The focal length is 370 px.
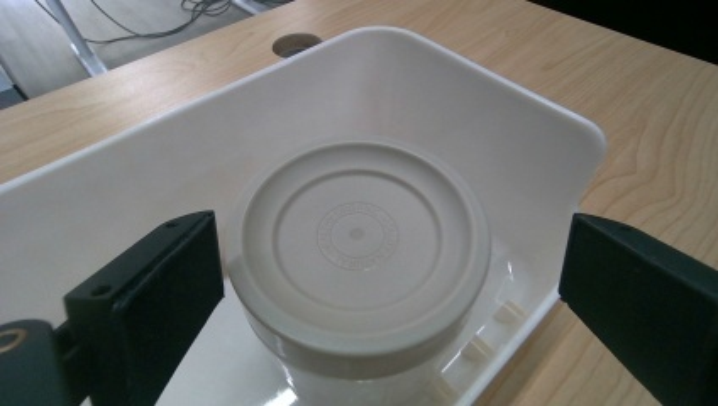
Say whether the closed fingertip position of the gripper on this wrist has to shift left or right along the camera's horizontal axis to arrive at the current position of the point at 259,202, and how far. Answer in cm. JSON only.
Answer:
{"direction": "left", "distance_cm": 4.1}

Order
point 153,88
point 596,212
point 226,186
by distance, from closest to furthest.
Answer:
point 226,186 → point 596,212 → point 153,88

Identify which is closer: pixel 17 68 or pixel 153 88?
pixel 153 88

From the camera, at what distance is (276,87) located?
16.7 cm

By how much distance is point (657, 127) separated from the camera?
274 mm

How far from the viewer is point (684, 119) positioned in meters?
0.279

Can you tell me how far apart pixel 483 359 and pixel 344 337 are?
0.364 ft

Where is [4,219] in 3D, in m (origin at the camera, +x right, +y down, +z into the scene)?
(-0.118, 0.005, 0.122)

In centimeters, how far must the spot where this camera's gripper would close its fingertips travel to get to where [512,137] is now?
8.3

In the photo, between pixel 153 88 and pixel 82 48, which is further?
pixel 82 48

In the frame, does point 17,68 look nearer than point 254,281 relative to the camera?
No

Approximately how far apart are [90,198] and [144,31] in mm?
1934

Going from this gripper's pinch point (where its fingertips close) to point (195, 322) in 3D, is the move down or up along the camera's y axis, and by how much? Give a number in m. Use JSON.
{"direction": "down", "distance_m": 0.019}

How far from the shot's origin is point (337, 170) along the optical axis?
0.128 meters

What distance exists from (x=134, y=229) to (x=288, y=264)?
9.1 cm

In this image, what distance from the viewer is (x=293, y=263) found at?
10.7 centimetres

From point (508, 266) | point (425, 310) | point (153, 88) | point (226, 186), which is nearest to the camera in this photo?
point (425, 310)

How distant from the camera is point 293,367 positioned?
0.100 metres

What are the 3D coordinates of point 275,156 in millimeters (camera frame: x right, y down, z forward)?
(-43, -24, 188)

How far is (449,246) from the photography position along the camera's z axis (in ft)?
0.352

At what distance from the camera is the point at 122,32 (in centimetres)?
166.6

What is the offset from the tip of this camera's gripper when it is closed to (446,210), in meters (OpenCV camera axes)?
(0.018, -0.005, 0.001)

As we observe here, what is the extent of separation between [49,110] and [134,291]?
332mm

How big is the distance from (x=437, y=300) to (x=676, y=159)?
0.260 m

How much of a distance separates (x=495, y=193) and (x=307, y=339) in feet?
0.438

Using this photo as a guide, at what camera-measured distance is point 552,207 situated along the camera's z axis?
164 mm

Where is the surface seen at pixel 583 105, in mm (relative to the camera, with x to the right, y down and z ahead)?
(179, -78, 292)
